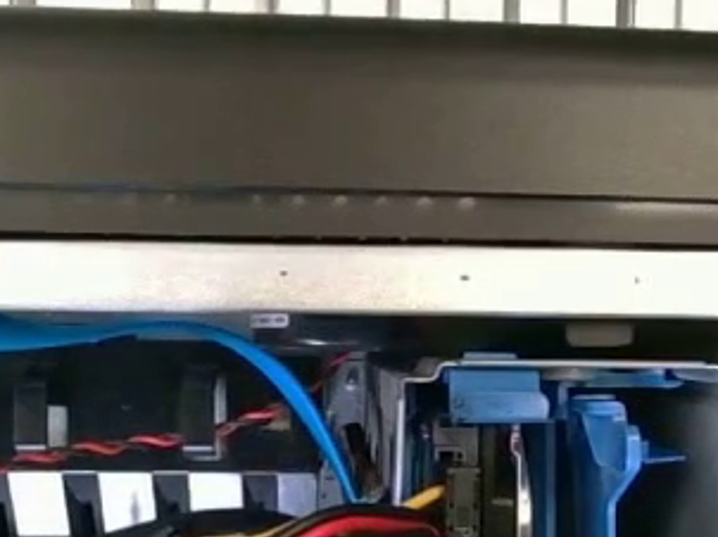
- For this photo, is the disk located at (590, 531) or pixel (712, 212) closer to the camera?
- pixel (712, 212)
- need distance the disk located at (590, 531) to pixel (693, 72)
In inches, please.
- about 3.6 in
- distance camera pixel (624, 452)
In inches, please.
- about 6.7 in
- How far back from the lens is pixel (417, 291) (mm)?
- about 147 mm
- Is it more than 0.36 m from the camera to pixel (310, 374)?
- no
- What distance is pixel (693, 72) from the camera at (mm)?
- about 154 mm
